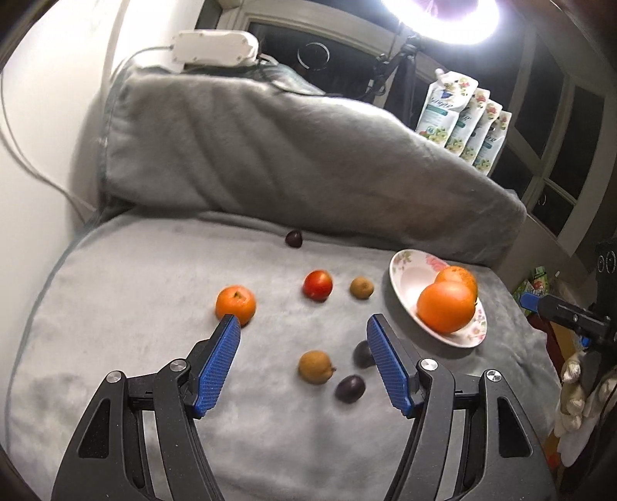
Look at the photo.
<question>What's the minimum gripper opening that fits around the red tomato located at (x=318, y=282)?</question>
<answer>3.1 cm</answer>
<question>Give me the direct distance from the white floral plate located at (x=414, y=270) to the red tomato located at (x=318, y=282).</question>
<answer>17.7 cm</answer>
<question>Which of the brown round fruit located at (x=316, y=369) and the white floral plate is the camera farther from?</question>
<answer>the white floral plate</answer>
<question>What's the depth of the red tomato located at (x=318, y=282) in this frame?</question>
<answer>25.0 cm</answer>
